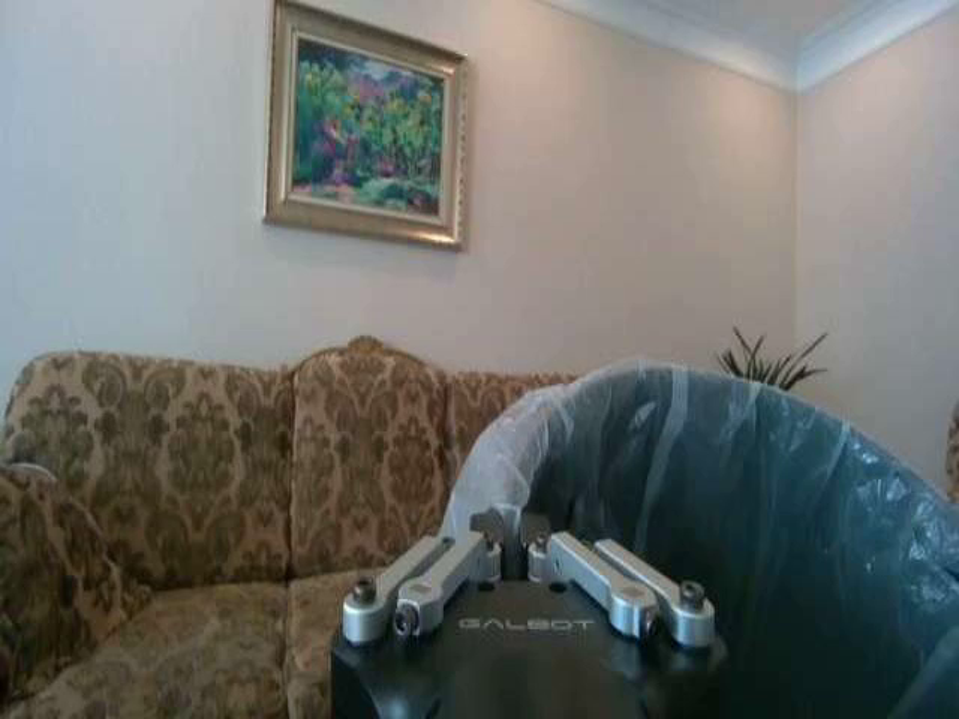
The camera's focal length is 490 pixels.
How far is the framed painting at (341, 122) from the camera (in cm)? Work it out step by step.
Physical size ≈ 78.6 cm
Opposite edges: (268, 119), (464, 128)
Apparent size = √((464 - 268)² + (128 - 119)²) = 196 px
Distance from the camera = focal length · physical size / apparent size = 490 · 78.6 / 196 = 196.5 cm
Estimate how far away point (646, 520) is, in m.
0.290
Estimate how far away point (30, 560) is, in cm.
95.4
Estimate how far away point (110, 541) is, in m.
1.313
